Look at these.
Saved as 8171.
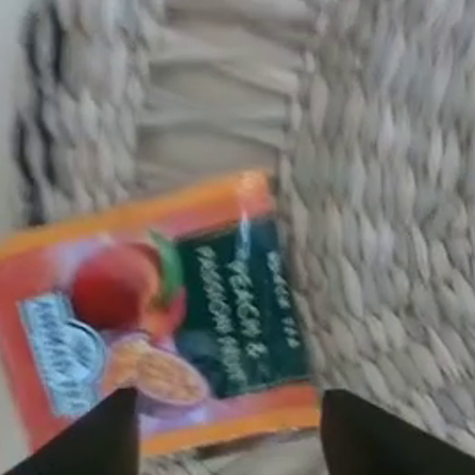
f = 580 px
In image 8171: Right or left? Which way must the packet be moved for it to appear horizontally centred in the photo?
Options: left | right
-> right
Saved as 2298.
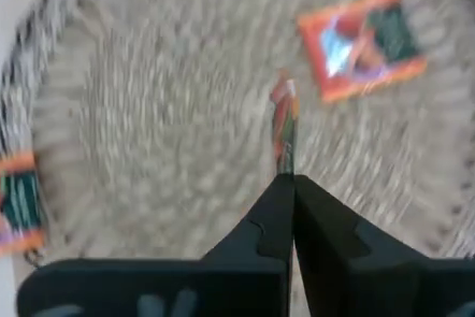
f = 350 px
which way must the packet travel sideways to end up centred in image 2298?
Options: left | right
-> left
